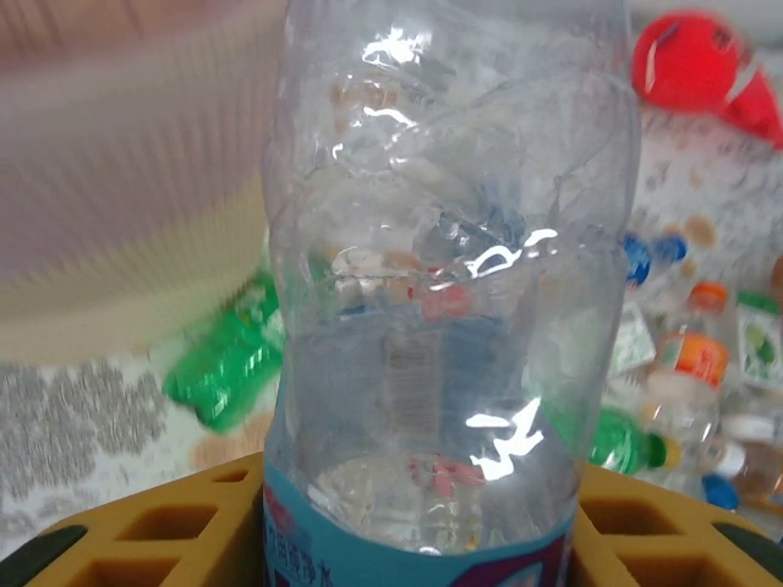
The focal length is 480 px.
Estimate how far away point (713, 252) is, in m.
0.53
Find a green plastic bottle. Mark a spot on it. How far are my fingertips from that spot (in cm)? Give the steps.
Where the fingertips would meet: at (396, 473), depth ≈ 9.3 cm
Green plastic bottle: at (218, 379), depth ≈ 32.6 cm
Forward = object depth - fingertip depth = 32.6 - 9.3 = 23.3 cm
Right of the fingertips ≈ -11.6 cm
Down from the fingertips ≈ 2.3 cm
Straight-line distance = √(forward² + right² + down²) = √(23.3² + (-11.6)² + 2.3²) = 26.1 cm
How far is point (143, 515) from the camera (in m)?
0.07
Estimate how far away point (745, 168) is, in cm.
58.5
